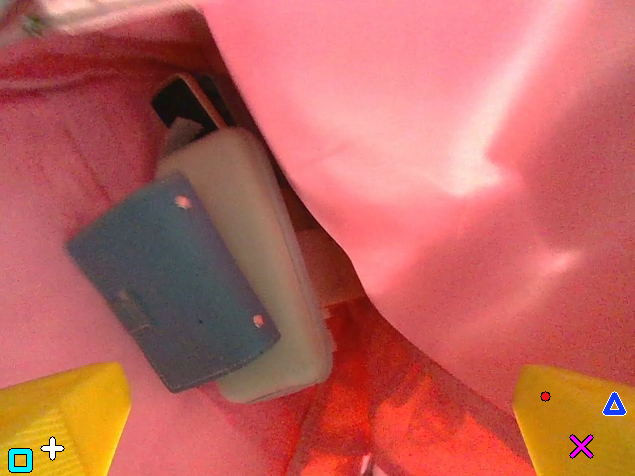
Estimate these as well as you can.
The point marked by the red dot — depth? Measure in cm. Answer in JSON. {"estimate_cm": 8.3}
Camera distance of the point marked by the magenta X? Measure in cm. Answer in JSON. {"estimate_cm": 7.2}
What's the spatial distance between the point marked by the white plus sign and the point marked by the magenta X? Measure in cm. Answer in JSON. {"estimate_cm": 9.6}
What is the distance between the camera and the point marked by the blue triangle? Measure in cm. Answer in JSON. {"estimate_cm": 7.1}
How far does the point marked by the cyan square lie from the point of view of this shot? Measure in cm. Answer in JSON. {"estimate_cm": 6.2}
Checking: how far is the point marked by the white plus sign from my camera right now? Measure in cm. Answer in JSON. {"estimate_cm": 6.9}
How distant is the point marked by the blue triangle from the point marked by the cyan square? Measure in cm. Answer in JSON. {"estimate_cm": 10.2}
